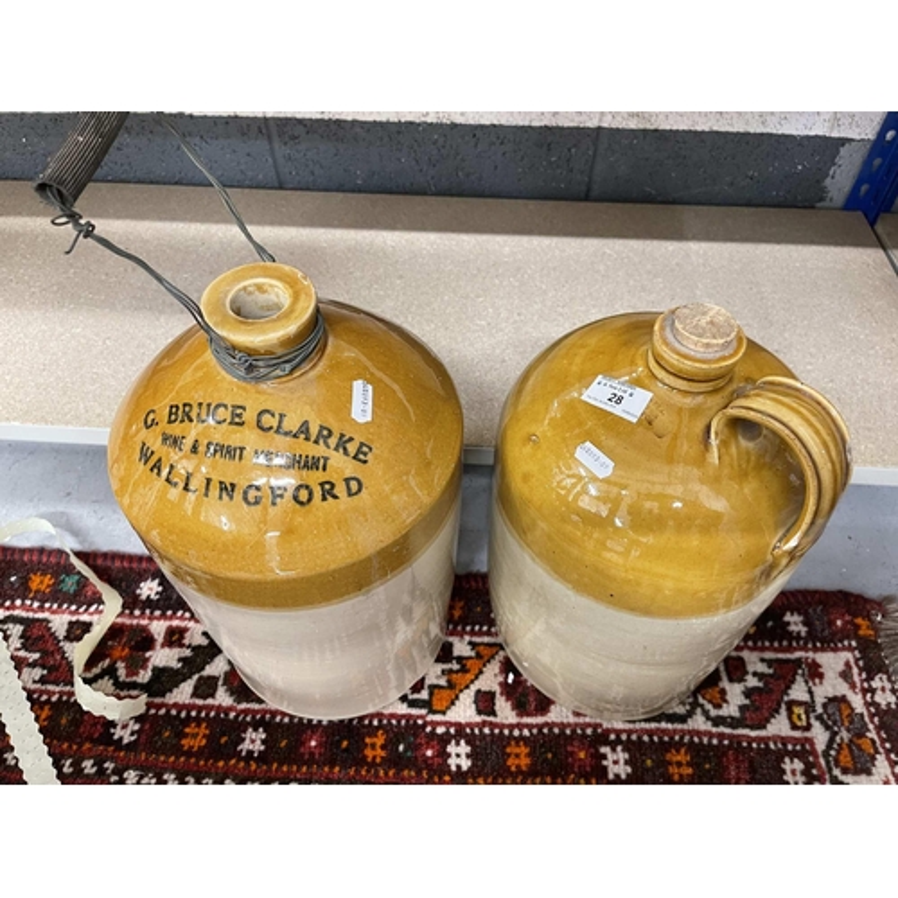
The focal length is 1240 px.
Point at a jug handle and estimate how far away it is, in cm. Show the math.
Location: (803, 442)
Opposite edges: (771, 378), (825, 525)
Span in pixels = √((825 - 771)² + (525 - 378)²) = 157 px
Actual span ≈ 10.2 cm
Distance from the camera = focal length × actual span / span in pixels = 1240 × 10.2 / 157 = 80.6 cm
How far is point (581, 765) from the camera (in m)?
1.114
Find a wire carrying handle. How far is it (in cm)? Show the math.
Location: (78, 178)
Opposite edges: (67, 139), (290, 372)
Span in pixels = √((290 - 67)² + (372 - 139)²) = 323 px
Actual span ≈ 19.9 cm
Distance from the camera = focal length × actual span / span in pixels = 1240 × 19.9 / 323 = 76.4 cm
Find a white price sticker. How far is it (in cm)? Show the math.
Location: (616, 397)
Opposite edges: (588, 390), (647, 404)
Span in pixels = √((647 - 588)² + (404 - 390)²) = 61 px
Actual span ≈ 4.2 cm
Distance from the camera = focal length × actual span / span in pixels = 1240 × 4.2 / 61 = 85.4 cm
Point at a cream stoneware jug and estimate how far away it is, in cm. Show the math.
Location: (299, 493)
Opposite edges: (234, 270), (367, 712)
Span in pixels = √((367 - 234)² + (712 - 270)²) = 462 px
Actual span ≈ 31.5 cm
Distance from the camera = focal length × actual span / span in pixels = 1240 × 31.5 / 462 = 84.5 cm
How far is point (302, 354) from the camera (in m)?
0.818
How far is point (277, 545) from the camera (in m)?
0.829
